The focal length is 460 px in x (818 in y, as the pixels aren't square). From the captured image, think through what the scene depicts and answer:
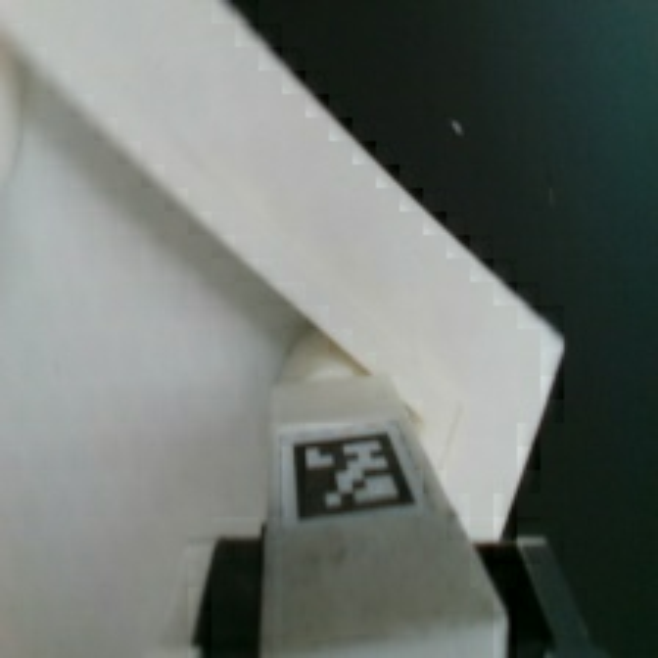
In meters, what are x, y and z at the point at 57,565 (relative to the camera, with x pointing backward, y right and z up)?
(-0.147, -0.087, -0.043)

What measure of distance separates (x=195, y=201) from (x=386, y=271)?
47 mm

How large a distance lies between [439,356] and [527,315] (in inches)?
0.93

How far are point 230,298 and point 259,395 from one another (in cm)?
1.9

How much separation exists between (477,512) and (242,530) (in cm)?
7.3

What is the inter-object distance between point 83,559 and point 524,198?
152mm

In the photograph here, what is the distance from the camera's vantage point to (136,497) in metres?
0.15

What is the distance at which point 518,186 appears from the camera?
144 mm

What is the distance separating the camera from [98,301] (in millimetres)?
137

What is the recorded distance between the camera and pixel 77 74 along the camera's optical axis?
10.5 cm

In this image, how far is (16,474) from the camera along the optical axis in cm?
14.3

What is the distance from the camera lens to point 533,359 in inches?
4.78

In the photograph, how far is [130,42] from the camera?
10.5cm

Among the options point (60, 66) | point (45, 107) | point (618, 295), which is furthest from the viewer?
point (618, 295)

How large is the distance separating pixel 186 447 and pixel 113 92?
64 millimetres

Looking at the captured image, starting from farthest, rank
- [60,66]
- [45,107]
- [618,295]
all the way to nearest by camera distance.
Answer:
[618,295]
[45,107]
[60,66]

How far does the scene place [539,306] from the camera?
14.9 cm

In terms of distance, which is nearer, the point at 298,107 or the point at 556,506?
the point at 298,107

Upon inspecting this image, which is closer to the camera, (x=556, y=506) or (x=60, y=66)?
(x=60, y=66)

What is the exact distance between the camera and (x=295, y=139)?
11.0 centimetres

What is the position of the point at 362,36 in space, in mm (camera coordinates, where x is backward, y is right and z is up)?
(-135, 8, 47)

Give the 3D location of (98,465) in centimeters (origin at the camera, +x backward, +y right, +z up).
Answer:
(-14.4, -7.3, -2.5)
